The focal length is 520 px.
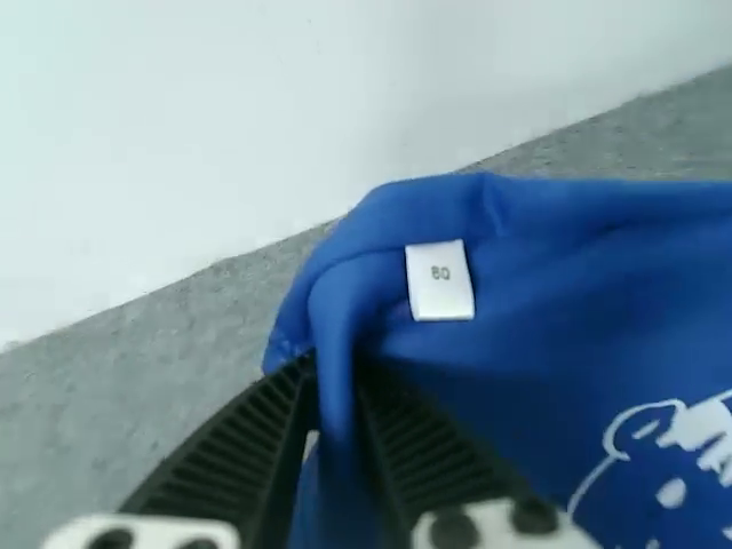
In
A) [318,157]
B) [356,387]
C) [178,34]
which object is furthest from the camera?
[318,157]

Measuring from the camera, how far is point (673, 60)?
1.126 ft

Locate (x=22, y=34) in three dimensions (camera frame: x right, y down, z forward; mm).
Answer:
(-167, -118, 252)

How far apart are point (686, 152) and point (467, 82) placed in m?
0.144

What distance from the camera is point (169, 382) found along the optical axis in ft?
1.136

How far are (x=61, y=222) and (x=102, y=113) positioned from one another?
0.091m

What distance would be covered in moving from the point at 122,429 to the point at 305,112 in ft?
0.772

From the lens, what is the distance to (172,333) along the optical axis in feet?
1.210

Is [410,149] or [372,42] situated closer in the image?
[372,42]

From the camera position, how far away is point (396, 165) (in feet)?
1.198

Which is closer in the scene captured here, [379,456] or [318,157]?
[379,456]

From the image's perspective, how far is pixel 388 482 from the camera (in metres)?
0.087

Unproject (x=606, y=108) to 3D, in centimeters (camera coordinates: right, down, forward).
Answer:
(16.9, -11.7, 36.1)

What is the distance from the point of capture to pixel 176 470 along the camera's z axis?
0.087m

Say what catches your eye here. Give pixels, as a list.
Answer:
- small white size tag [439, 280]

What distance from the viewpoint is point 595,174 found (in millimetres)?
335

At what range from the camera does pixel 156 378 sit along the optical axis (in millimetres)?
352

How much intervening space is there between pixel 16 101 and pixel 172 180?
9.1cm
